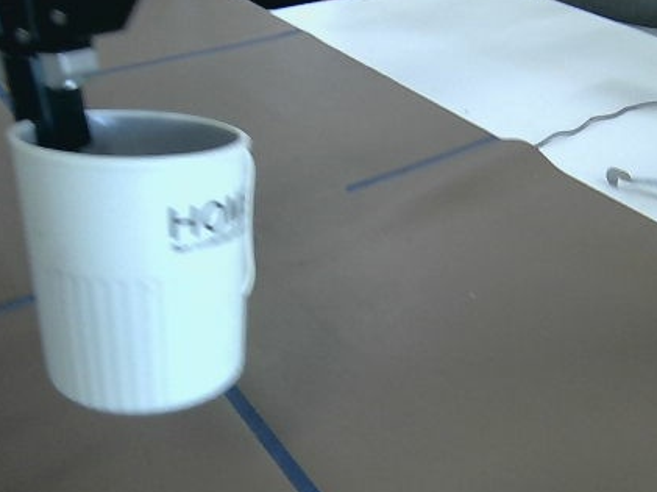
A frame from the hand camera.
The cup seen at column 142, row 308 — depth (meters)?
approx. 0.299 meters
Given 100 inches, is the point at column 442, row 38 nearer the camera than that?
yep
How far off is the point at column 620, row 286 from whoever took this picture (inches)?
approx. 21.6 inches
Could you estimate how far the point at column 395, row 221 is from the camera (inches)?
approx. 25.1 inches
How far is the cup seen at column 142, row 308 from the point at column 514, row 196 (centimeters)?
approx. 45.1 centimeters
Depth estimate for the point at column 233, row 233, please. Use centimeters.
approx. 30.9 centimeters
